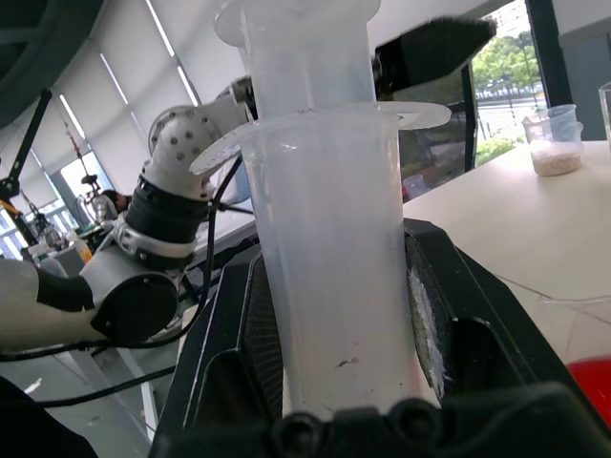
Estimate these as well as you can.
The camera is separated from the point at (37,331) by 26.8 centimeters.
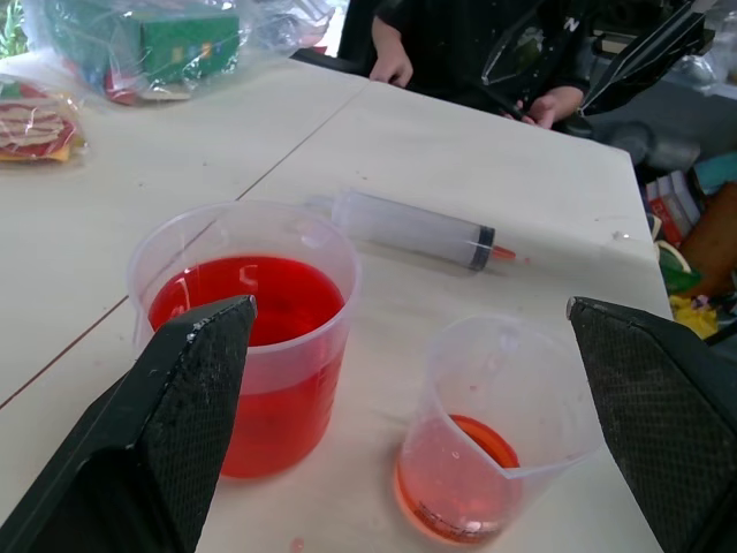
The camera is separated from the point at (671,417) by 6.7 centimeters.
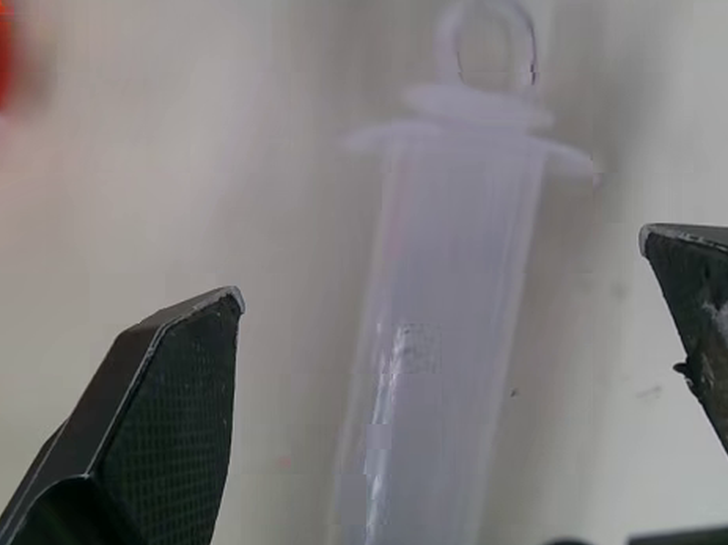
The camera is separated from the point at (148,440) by 7.0 centimeters.
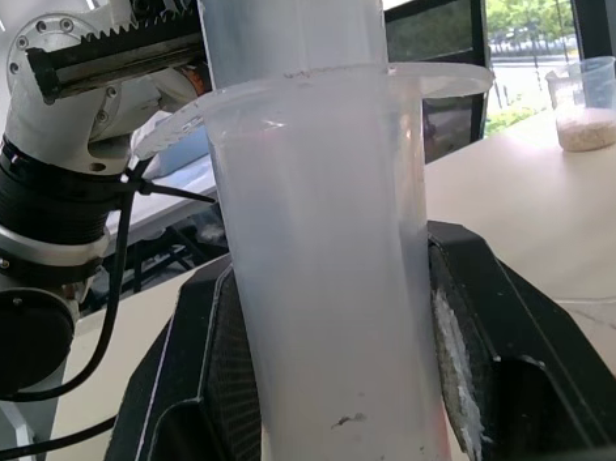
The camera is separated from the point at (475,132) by 82.3 centimeters.
